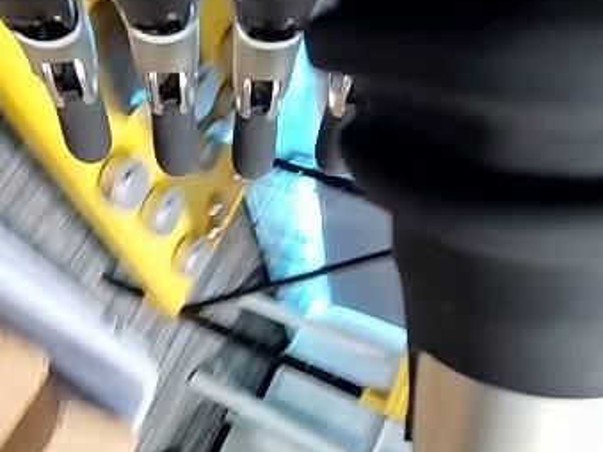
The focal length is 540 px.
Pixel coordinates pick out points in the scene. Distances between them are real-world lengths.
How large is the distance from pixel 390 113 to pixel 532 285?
27 mm

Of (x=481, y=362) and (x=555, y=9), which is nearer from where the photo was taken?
(x=555, y=9)

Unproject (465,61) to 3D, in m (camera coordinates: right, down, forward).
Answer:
(0.015, -0.015, 0.056)

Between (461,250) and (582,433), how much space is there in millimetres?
38

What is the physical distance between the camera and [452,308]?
0.244 ft

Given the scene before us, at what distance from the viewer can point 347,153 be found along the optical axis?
3.01 inches

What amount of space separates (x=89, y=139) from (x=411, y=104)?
0.405 ft

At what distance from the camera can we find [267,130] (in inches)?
6.33

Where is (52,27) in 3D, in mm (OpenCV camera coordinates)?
(-57, -44, 124)

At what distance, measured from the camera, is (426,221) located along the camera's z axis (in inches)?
2.67

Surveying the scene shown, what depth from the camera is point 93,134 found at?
16.1 cm

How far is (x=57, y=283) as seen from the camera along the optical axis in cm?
23.0

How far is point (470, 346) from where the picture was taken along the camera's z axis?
0.076m

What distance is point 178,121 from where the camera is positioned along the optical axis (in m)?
0.167

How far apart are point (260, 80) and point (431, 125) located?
0.087 metres

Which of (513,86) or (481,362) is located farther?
(481,362)

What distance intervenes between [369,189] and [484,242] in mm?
17

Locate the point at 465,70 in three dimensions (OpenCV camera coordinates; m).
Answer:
(0.015, -0.014, 0.056)

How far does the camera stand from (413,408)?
0.104 metres
